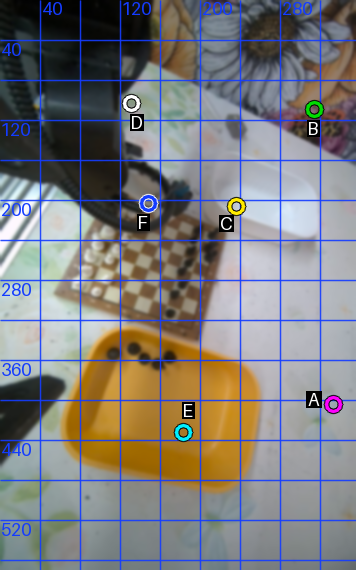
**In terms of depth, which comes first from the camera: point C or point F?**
point F

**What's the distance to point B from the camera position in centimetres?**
61.6 centimeters

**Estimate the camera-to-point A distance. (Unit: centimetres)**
39.9 centimeters

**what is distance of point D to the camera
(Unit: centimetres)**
49.7 centimeters

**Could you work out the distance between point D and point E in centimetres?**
71.5 centimeters

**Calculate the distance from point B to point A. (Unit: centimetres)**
81.2 centimeters

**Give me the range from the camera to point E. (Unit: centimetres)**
31.6 centimeters

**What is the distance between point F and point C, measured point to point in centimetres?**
29.5 centimeters

